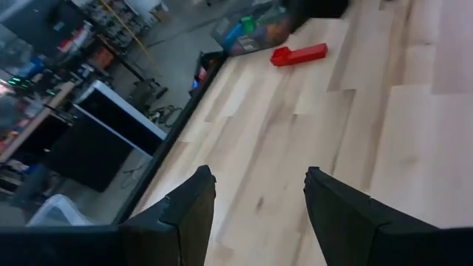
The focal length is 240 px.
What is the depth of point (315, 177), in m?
0.093
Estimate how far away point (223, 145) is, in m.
0.442
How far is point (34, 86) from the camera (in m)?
2.718
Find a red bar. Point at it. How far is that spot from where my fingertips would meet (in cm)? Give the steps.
Where the fingertips would meet: at (260, 177), depth ≈ 11.0 cm
Red bar: at (298, 54), depth ≈ 45.1 cm
Forward = object depth − fingertip depth = 45.1 − 11.0 = 34.1 cm
Right of the fingertips ≈ 10.4 cm
Down from the fingertips ≈ -17.2 cm
Total distance = √(forward² + right² + down²) = √(34.1² + 10.4² + (-17.2)²) = 39.6 cm
